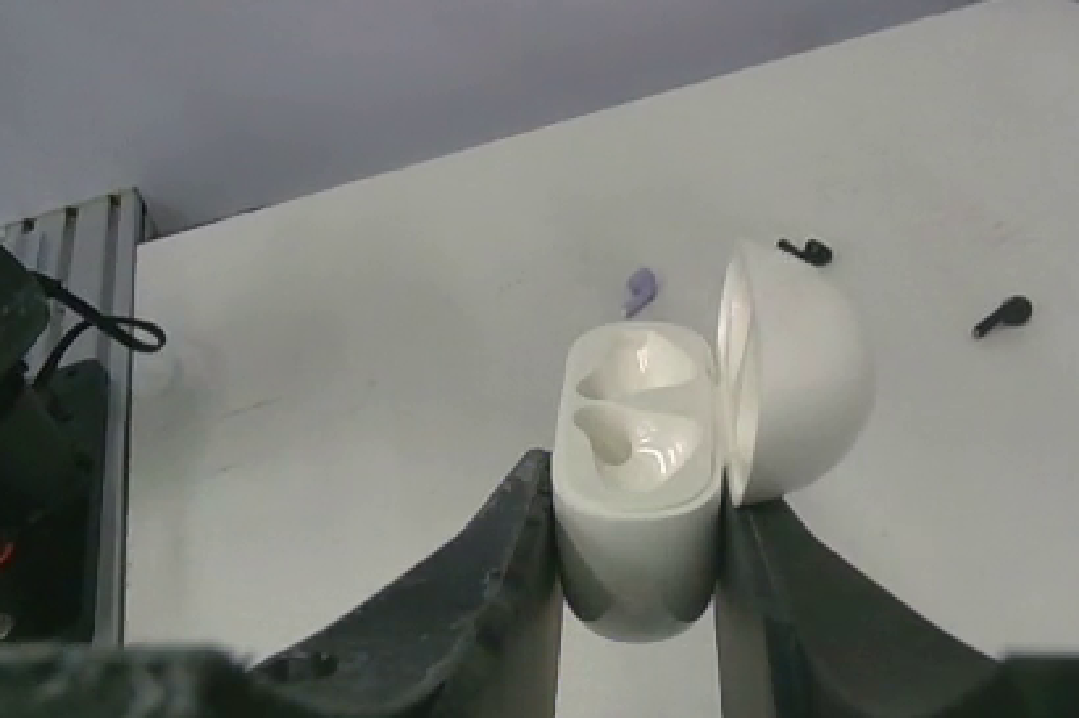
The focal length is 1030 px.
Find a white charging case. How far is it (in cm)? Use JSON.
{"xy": [667, 419], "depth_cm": 12.6}
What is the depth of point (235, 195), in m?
0.76
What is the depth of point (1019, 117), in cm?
65.6
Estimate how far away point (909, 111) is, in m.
0.68
